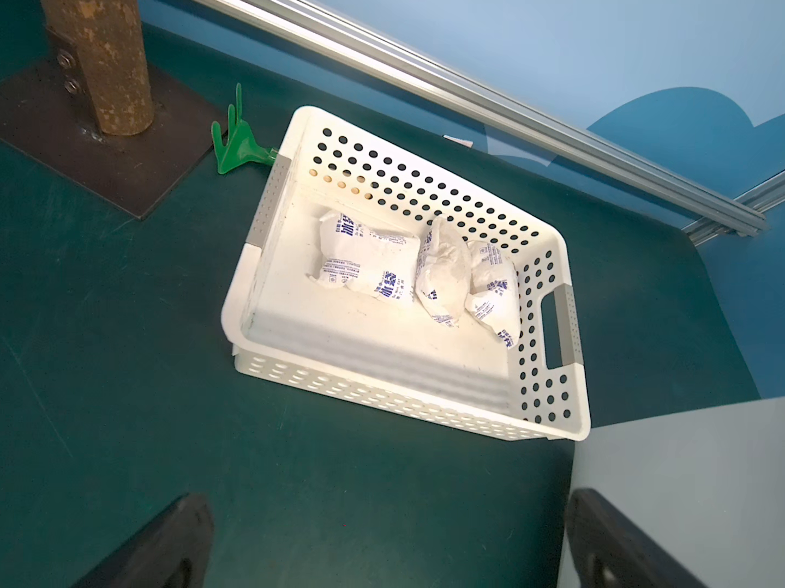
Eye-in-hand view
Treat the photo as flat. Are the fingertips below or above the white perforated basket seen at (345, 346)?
Below.
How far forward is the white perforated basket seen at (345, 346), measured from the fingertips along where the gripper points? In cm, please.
20.0 centimeters.
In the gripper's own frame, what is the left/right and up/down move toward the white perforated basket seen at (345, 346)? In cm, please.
Left: 4.1 centimeters, then down: 10.3 centimeters.
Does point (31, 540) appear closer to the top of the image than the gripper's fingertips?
No.
